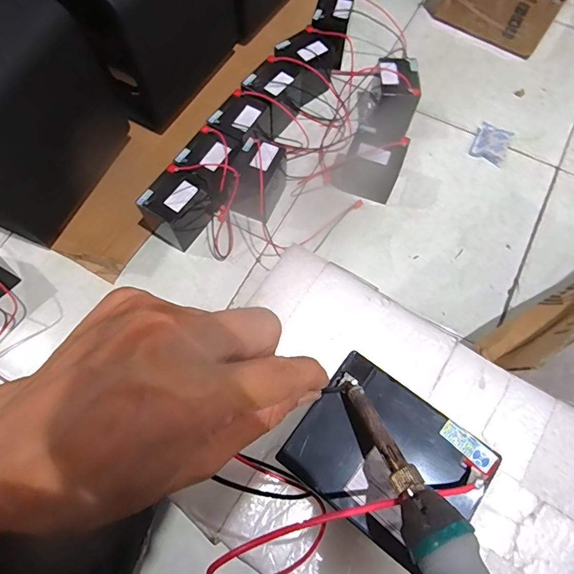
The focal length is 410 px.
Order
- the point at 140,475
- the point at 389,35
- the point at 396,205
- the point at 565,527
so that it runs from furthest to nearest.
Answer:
1. the point at 389,35
2. the point at 396,205
3. the point at 565,527
4. the point at 140,475

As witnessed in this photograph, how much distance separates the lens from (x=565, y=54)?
2.798 ft

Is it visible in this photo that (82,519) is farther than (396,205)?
No

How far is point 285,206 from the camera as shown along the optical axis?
28.97 inches

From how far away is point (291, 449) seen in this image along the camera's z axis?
20.1 centimetres

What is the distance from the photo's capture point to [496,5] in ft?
2.677

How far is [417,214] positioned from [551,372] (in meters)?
0.344

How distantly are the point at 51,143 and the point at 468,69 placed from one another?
88.3 cm

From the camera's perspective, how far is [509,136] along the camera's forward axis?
776 millimetres

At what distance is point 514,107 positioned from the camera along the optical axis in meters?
0.809

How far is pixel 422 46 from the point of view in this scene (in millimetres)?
873

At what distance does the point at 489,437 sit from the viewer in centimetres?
29.4

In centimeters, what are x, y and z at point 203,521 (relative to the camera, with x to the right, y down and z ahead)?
(-5.6, 15.7, 27.2)

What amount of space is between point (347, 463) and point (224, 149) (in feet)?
1.869

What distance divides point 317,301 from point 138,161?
597mm

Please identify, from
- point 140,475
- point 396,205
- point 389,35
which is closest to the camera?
point 140,475

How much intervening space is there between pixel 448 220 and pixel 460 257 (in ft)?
0.238

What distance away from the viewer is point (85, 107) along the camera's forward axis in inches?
32.16

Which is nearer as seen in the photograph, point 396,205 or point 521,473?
point 521,473

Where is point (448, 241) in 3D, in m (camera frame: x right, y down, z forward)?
(0.279, -0.079, 0.704)

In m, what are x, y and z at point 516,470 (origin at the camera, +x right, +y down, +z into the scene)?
(0.160, 0.127, 0.283)

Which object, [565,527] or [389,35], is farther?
[389,35]

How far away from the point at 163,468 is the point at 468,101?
0.919m
